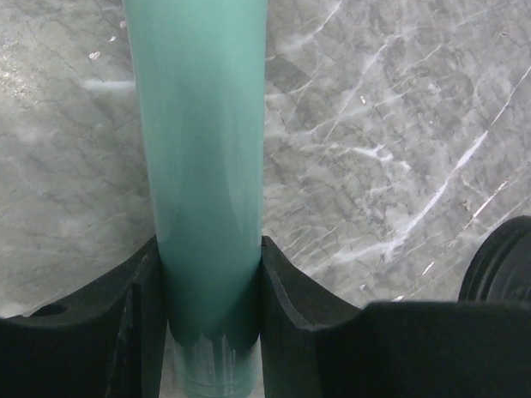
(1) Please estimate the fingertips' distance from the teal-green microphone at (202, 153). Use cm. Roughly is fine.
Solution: 6 centimeters
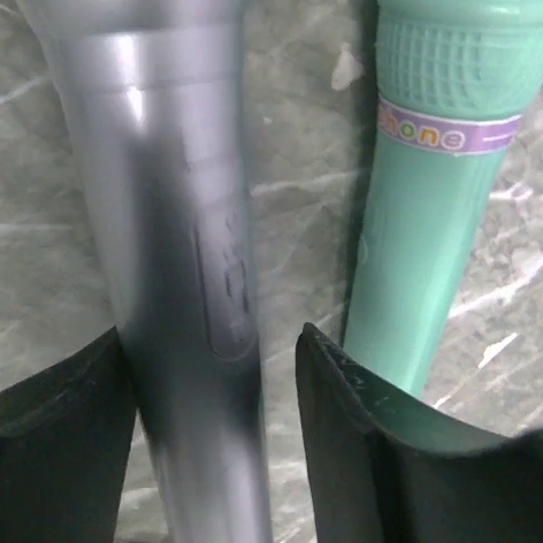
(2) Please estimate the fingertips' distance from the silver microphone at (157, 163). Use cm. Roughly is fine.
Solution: 7 centimeters
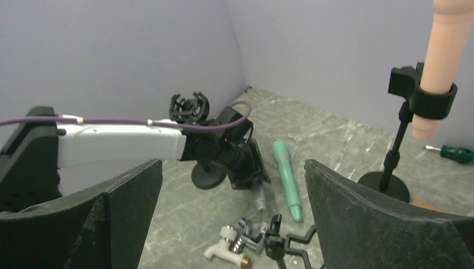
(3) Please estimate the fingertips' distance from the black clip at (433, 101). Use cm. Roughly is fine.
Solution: 31 centimeters
